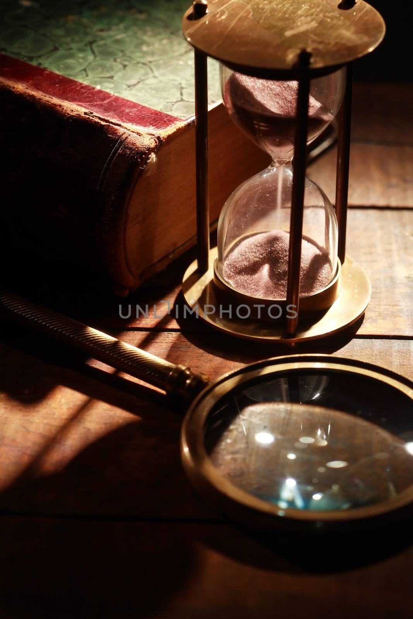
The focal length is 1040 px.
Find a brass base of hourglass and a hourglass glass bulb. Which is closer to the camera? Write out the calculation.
Brass base of hourglass: pixel (275, 329), depth ≈ 42.4 cm
Hourglass glass bulb: pixel (278, 108), depth ≈ 38.6 cm
Comparison: 38.6 < 42.4
Closer: hourglass glass bulb
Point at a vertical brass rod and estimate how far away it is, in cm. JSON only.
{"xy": [298, 199], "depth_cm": 38.8}
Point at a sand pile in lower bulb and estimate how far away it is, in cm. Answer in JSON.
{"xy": [272, 266], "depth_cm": 44.2}
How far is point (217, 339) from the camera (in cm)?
43.3
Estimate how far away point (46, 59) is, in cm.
49.1
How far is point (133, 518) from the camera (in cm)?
35.6
